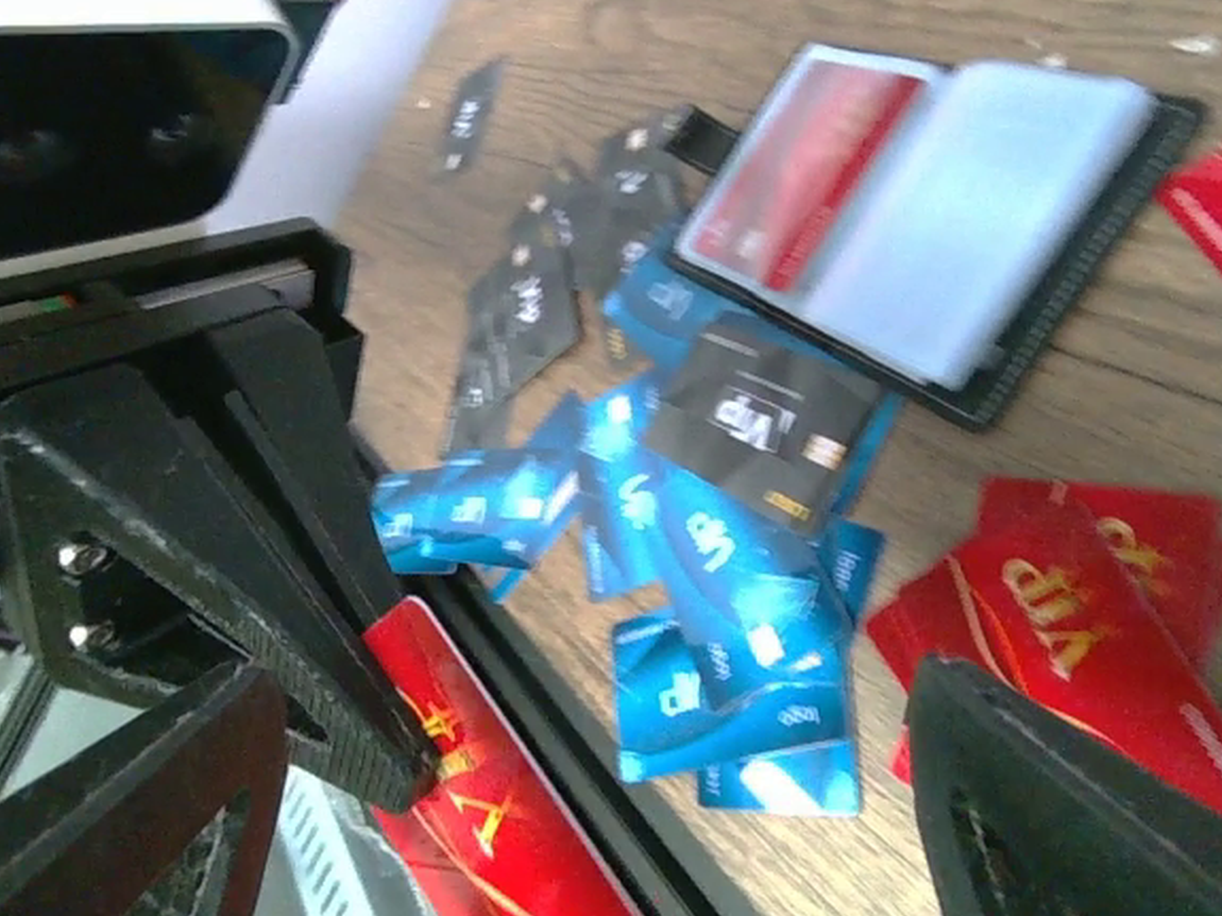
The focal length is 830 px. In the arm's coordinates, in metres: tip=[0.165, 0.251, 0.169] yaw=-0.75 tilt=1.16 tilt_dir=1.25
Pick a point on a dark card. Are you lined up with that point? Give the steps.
Dark card: at (764, 415)
Spot straight below the gripper: (1049, 815)
Error right in the picture ≈ -0.057 m
Error up in the picture ≈ 0.127 m
Picture right, in the arm's axes = (cos(yaw), sin(yaw)) = (cos(-0.75), sin(-0.75)) = (0.732, -0.682)
Picture up, in the arm's axes = (-sin(yaw), cos(yaw)) = (0.682, 0.732)
Move = error right × picture right + error up × picture up = -0.057 × (0.732, -0.682) + 0.127 × (0.682, 0.732) = (0.045, 0.132) m
New position = tip + move = (0.165, 0.251) + (0.045, 0.132) = (0.210, 0.383) m
Length of the move = √(0.045² + 0.132²) = 0.139 m
Lined up (within 0.02 m)? 0.139 ≥ 0.02, so no
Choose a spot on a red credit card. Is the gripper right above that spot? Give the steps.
Red credit card: at (494, 815)
Spot straight below the gripper: (1049, 815)
Error right in the picture ≈ -0.033 m
Error up in the picture ≈ -0.009 m
Picture right, in the arm's axes = (cos(yaw), sin(yaw)) = (cos(-0.75), sin(-0.75)) = (0.732, -0.682)
Picture up, in the arm's axes = (-sin(yaw), cos(yaw)) = (0.682, 0.732)
Move = error right × picture right + error up × picture up = -0.033 × (0.732, -0.682) + (-0.009) × (0.682, 0.732) = (-0.030, 0.016) m
New position = tip + move = (0.165, 0.251) + (-0.030, 0.016) = (0.135, 0.267) m
Length of the move = √((-0.030)² + 0.016²) = 0.034 m
Lined up (within 0.02 m)? 0.034 ≥ 0.02, so no
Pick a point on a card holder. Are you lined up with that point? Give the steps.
Card holder: at (702, 143)
Spot straight below the gripper: (1049, 815)
Error right in the picture ≈ -0.062 m
Error up in the picture ≈ 0.256 m
Picture right, in the arm's axes = (cos(yaw), sin(yaw)) = (cos(-0.75), sin(-0.75)) = (0.732, -0.682)
Picture up, in the arm's axes = (-sin(yaw), cos(yaw)) = (0.682, 0.732)
Move = error right × picture right + error up × picture up = -0.062 × (0.732, -0.682) + 0.256 × (0.682, 0.732) = (0.129, 0.230) m
New position = tip + move = (0.165, 0.251) + (0.129, 0.230) = (0.294, 0.481) m
Length of the move = √(0.129² + 0.230²) = 0.264 m
Lined up (within 0.02 m)? 0.264 ≥ 0.02, so no
